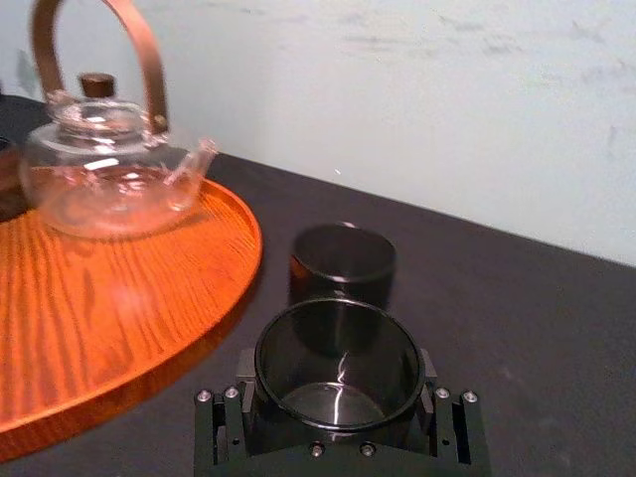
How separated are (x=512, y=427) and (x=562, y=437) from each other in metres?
0.026

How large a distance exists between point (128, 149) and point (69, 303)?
4.88 inches

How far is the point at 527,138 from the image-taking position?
37.1 cm

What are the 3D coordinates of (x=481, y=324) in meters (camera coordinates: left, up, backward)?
(-0.115, -0.057, -0.278)

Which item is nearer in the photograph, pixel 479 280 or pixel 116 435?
pixel 116 435

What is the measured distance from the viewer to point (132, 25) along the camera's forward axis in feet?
0.887

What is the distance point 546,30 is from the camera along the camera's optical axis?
332mm

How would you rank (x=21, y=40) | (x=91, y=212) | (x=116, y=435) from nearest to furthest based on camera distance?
(x=116, y=435)
(x=91, y=212)
(x=21, y=40)

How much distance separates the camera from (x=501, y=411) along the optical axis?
21.6 cm

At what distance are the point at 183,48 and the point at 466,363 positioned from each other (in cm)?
51.0

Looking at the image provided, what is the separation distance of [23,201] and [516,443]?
1.397 feet

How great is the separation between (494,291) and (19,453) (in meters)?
0.313

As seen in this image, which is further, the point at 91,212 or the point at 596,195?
the point at 596,195

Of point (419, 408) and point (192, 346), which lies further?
point (192, 346)

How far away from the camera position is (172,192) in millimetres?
322

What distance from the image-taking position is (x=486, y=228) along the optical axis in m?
0.407

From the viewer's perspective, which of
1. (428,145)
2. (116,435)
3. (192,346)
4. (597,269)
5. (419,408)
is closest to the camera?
(419,408)

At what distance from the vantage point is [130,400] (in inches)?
7.88

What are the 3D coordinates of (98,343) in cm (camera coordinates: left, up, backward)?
(13.3, -6.0, -23.4)

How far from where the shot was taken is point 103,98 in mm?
313

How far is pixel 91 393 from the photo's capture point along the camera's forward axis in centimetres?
18.7

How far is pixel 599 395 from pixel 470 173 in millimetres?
242

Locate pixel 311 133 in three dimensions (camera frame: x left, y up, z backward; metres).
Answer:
(0.011, 0.135, -0.477)
